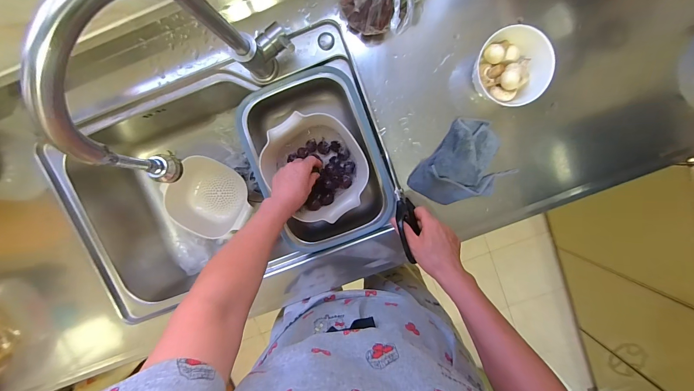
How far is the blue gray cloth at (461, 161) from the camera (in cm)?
56.4
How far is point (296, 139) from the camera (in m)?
0.590
